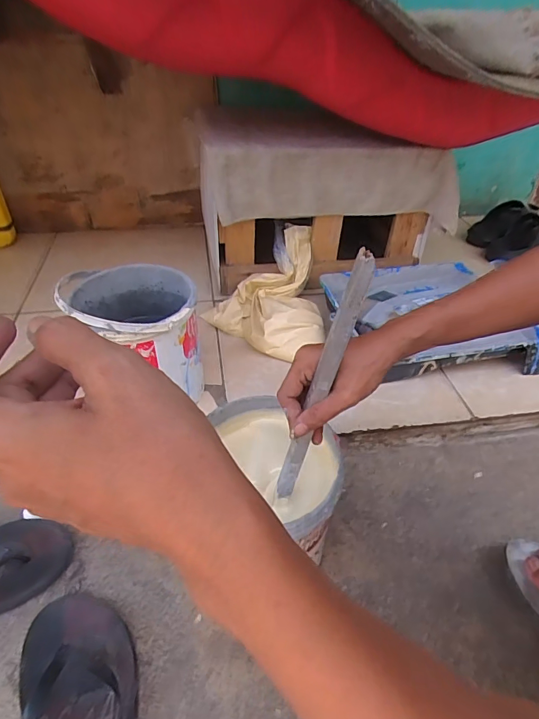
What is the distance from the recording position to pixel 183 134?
0.94 m

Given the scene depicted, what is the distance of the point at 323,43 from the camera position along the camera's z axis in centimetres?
53.0

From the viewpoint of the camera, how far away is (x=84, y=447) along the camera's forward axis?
0.456ft

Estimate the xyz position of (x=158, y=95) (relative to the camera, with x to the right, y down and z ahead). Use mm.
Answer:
(-218, -520, 828)

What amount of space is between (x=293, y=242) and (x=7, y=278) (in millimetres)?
630

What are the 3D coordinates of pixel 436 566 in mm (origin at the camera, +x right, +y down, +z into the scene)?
(216, 269, 546)

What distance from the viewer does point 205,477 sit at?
13.8 centimetres

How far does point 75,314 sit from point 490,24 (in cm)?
71.2

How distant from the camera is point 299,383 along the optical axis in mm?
386

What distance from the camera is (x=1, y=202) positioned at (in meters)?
0.99

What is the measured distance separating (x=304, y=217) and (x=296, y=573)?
0.78 metres

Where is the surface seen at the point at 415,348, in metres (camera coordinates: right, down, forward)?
(0.134, -0.010, 0.385)

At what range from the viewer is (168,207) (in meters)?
1.09

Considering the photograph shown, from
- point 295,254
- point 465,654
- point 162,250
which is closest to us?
point 465,654

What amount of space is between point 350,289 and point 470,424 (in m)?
0.48

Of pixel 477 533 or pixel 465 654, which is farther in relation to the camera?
pixel 477 533

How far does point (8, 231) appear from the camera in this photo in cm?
102.6

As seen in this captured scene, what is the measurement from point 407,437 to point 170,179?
2.839 feet

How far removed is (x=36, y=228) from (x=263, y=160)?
2.219ft

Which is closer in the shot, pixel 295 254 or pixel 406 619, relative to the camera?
pixel 406 619

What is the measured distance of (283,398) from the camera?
39.2 centimetres

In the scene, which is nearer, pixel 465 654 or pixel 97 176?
pixel 465 654

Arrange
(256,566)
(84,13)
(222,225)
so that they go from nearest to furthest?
(256,566), (84,13), (222,225)
